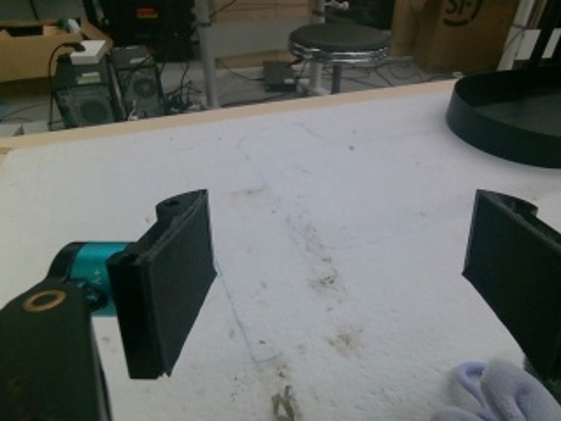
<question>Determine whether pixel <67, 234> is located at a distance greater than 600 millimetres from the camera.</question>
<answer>No.</answer>
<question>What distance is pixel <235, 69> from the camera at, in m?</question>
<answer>2.301 metres.</answer>
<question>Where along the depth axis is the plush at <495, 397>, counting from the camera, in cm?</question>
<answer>11.9 centimetres.</answer>
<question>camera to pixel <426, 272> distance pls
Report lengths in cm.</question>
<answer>21.3 centimetres.</answer>
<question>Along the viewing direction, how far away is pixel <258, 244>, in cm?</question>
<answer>23.3 centimetres.</answer>
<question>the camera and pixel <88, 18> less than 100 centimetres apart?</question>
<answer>No.</answer>
